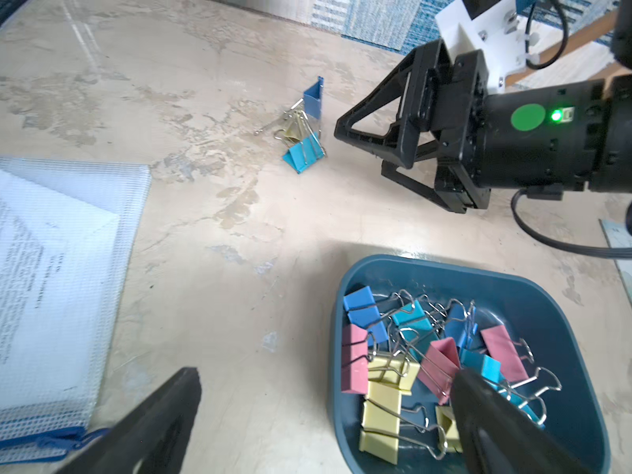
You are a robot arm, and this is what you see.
The depth of the surface at (106, 157) is 29cm.
Seen from the camera, the surface at (303, 277) lies at a depth of 28cm.
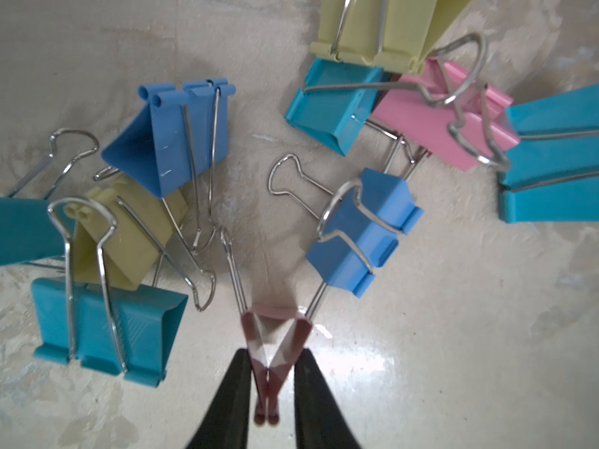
The depth of the surface at (286, 93) is 11cm.
Seen from the camera, the surface at (552, 406) lies at a depth of 15cm.
